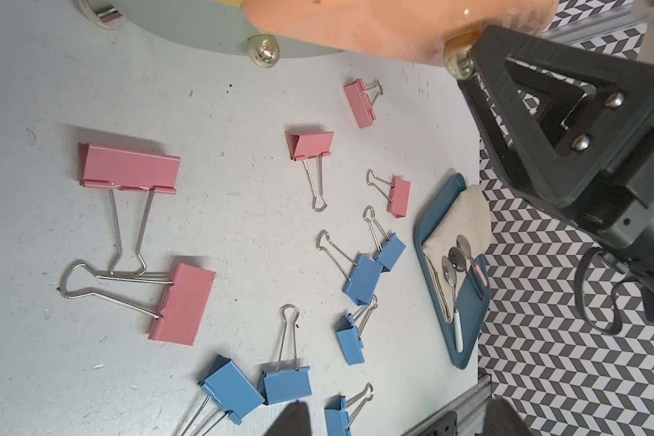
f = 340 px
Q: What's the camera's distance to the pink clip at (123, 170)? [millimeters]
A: about 227mm
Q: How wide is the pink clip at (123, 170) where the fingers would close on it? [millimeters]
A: about 25mm
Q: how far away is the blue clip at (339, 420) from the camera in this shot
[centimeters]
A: about 38.5cm
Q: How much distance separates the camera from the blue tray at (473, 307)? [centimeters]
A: about 73.7cm
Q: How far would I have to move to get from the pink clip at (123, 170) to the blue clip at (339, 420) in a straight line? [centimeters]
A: about 31.7cm
